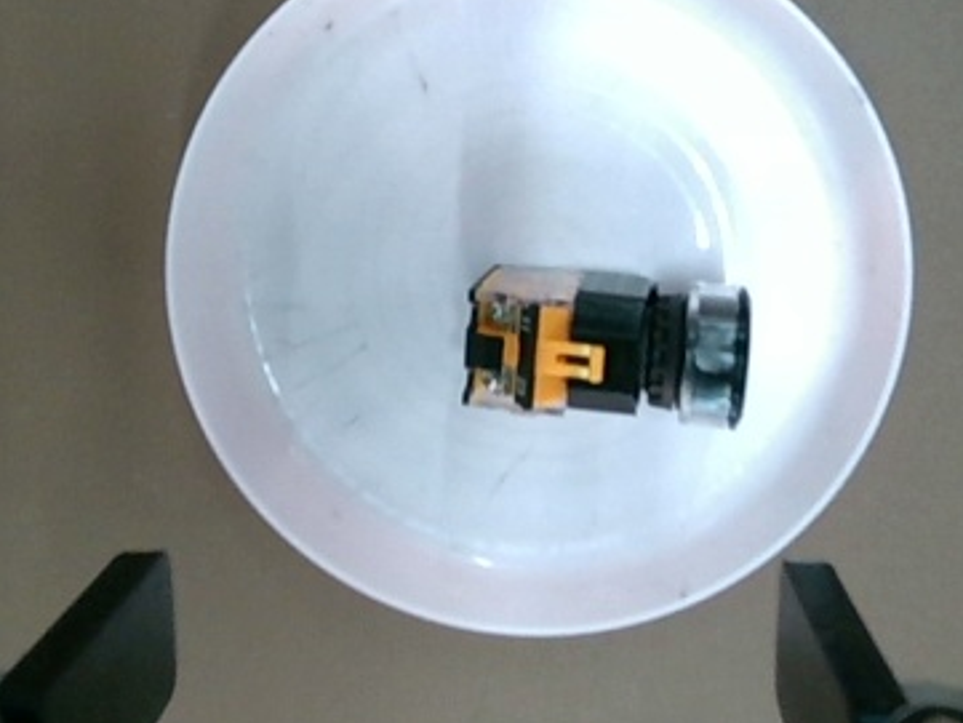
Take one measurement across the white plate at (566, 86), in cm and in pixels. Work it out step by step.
Actual size ≈ 18.3 cm
Edge pixels: (169, 270), (910, 270)
Size in pixels = 910 − 169 = 741 px
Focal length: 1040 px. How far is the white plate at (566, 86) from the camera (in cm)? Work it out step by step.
Distance from the camera = focal length × actual size ÷ size in pixels = 1040 × 18.3 ÷ 741 = 25.7 cm
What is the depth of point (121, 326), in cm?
27.6
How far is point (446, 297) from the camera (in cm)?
27.1
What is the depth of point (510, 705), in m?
0.29
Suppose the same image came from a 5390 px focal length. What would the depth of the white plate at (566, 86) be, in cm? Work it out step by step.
Distance from the camera = focal length × actual size ÷ size in pixels = 5390 × 18.3 ÷ 741 = 133.1 cm
